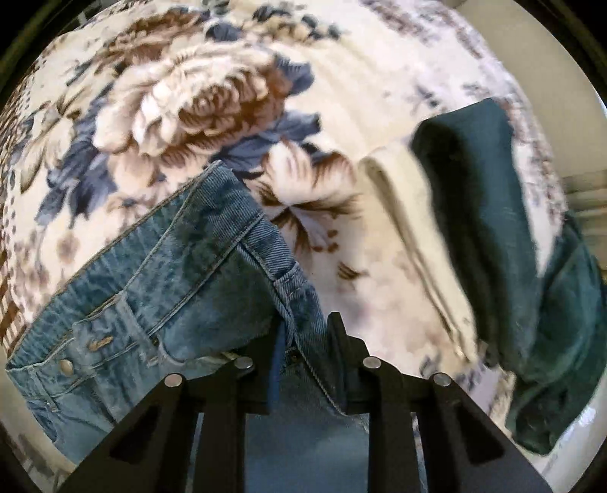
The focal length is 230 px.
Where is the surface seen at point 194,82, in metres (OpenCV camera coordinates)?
(-0.121, -0.190, 0.177)

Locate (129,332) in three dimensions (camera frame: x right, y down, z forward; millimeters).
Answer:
(-146, 63, 143)

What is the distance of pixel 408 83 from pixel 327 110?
0.636 ft

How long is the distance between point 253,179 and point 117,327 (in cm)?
18.1

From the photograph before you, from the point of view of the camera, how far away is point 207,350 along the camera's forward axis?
0.149m

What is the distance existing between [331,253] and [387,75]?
0.294 metres

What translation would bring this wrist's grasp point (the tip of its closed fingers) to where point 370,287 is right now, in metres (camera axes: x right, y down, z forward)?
(0.065, -0.004, 0.093)

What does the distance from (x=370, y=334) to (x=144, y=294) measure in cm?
21.4

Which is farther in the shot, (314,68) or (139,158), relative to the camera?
(314,68)

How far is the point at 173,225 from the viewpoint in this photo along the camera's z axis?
14.8 centimetres

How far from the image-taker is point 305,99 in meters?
0.214

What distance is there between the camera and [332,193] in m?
0.219

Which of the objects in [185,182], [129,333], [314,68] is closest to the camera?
[129,333]

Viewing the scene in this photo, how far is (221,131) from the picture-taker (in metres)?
0.188

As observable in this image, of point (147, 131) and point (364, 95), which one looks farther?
point (364, 95)

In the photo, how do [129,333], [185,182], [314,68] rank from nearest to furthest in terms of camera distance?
1. [129,333]
2. [185,182]
3. [314,68]

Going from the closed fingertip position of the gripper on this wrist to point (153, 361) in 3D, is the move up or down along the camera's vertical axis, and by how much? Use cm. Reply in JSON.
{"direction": "down", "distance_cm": 5.1}

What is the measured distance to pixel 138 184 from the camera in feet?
0.540

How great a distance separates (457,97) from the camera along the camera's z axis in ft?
1.050

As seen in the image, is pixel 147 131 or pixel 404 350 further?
pixel 404 350

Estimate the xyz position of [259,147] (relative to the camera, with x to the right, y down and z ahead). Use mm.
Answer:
(-44, -103, 199)

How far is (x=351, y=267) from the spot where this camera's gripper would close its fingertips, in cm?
10.2

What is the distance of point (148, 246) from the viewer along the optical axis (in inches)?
5.83

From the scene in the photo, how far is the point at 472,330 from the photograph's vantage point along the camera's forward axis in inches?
9.54

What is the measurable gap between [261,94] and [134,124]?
0.457ft

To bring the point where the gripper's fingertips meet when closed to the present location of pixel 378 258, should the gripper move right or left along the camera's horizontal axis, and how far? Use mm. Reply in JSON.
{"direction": "right", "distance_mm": 74}

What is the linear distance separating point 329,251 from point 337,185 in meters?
0.068
